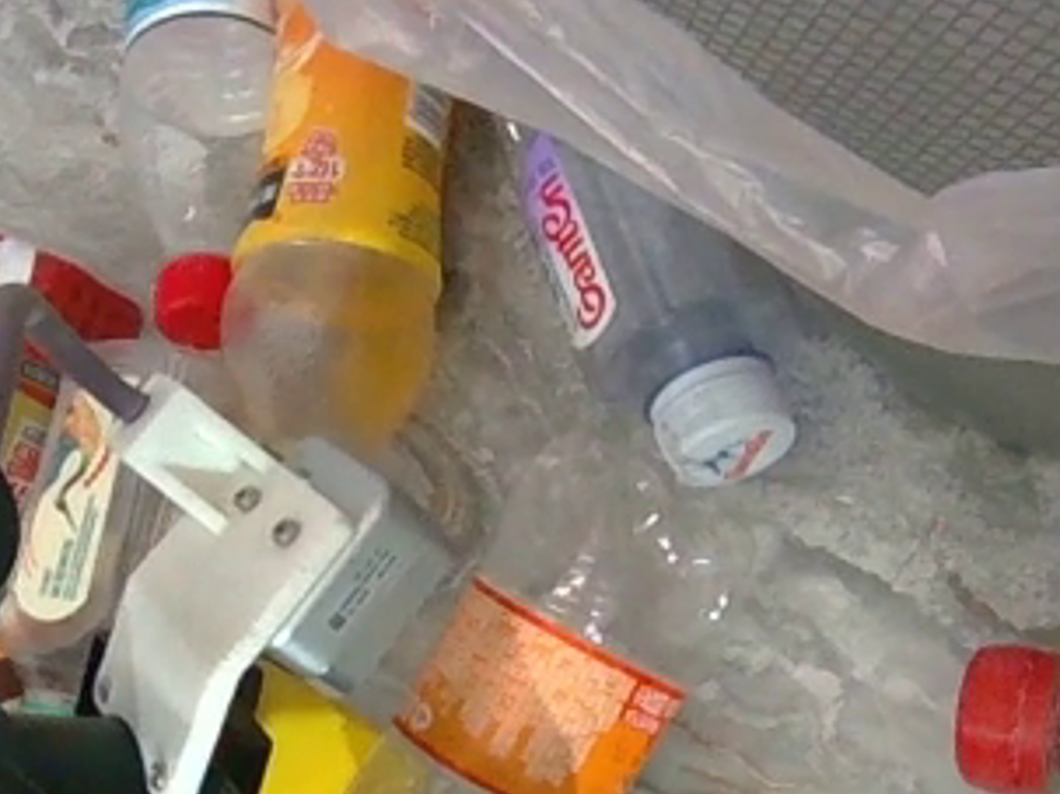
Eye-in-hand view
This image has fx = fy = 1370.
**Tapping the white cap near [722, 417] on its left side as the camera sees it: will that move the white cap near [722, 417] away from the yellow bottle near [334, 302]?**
Yes

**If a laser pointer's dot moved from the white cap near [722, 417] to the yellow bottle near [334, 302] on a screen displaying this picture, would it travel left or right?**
Left

